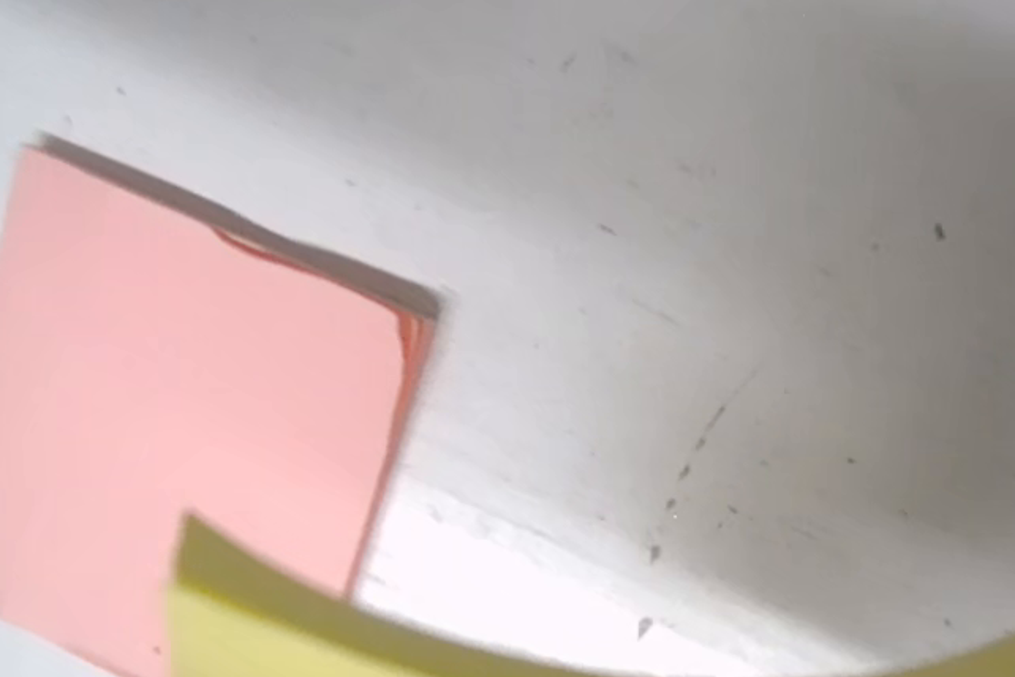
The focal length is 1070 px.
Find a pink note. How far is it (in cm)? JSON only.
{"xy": [187, 363], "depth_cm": 17.9}
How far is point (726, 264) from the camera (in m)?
0.164
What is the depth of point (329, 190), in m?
0.172
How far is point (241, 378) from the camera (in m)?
0.178
